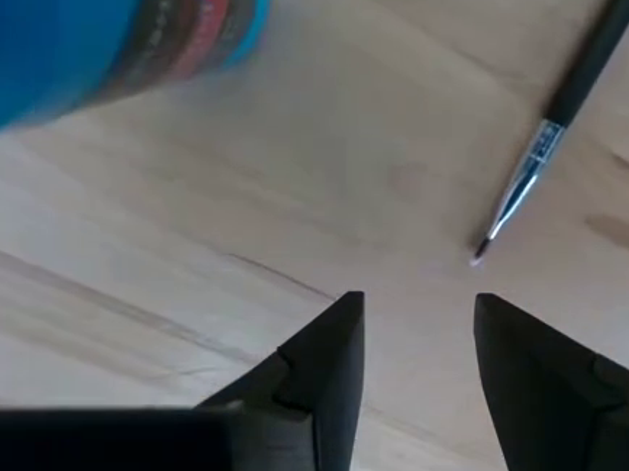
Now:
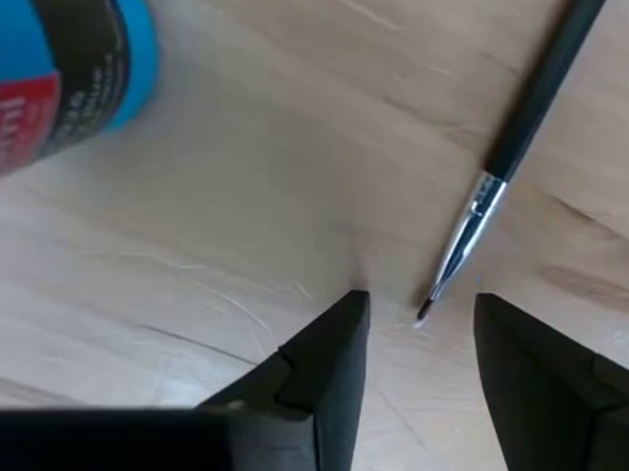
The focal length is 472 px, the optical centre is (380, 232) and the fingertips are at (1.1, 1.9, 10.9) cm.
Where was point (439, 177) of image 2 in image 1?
[502, 125]
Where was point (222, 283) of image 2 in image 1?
[308, 219]
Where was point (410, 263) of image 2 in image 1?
[470, 206]
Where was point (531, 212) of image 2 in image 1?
[584, 161]
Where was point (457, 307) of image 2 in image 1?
[512, 248]
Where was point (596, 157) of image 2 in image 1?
out of view
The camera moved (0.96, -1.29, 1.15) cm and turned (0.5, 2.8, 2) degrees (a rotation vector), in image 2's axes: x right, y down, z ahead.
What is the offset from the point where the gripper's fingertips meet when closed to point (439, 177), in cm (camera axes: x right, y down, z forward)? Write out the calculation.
In image 1: (502, 125)
Lens distortion: small
Corrected for the turn = (502, 125) rotated by (-0.5, -2.8, -2) degrees = (474, 127)
Shift in y = 127 - 177 = -50 px
Pixels from centre = 127 - 232 = -105 px
Depth = (focal length * move down - pixels from centre * move ahead) / shift = (472 * (-1.29) - (-105) * 1.15) / (-50) = (-608.88 - (-120.75)) / (-50) = -488.13 / (-50) = 9.8 cm
Right of the camera = (x - centre x) * depth / focal length = (439 - 380) * 9.8 / 472 = 1.2 cm
Down from the camera = (y - centre y) * depth / focal length = (177 - 232) * 9.8 / 472 = -1.1 cm
From the fingertips = (right, down, depth) - fingertips = (1.2, -1.1, 9.8) - (1.1, 1.9, 10.9) = (0.1, -3.0, -1.1) cm
Between the fingers? no
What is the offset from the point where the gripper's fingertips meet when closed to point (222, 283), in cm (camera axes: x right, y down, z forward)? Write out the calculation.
In image 1: (308, 219)
Lens distortion: small
Corrected for the turn = (308, 219) rotated by (-0.5, -2.8, -2) degrees = (284, 226)
Shift in x = 284 - 222 = 62 px
Pixels from centre = 284 - 380 = -96 px
Depth = (focal length * move right - pixels from centre * move ahead) / shift = (472 * 0.96 - (-96) * 1.15) / 62 = (453.12 - (-110.4)) / 62 = 563.52 / 62 = 9.1 cm
Right of the camera = (x - centre x) * depth / focal length = (222 - 380) * 9.1 / 472 = -3.0 cm
Down from the camera = (y - centre y) * depth / focal length = (283 - 232) * 9.1 / 472 = 1.0 cm
From the fingertips = (right, down, depth) - fingertips = (-3.0, 1.0, 9.1) - (1.1, 1.9, 10.9) = (-4.1, -0.9, -1.8) cm
Between the fingers? maybe
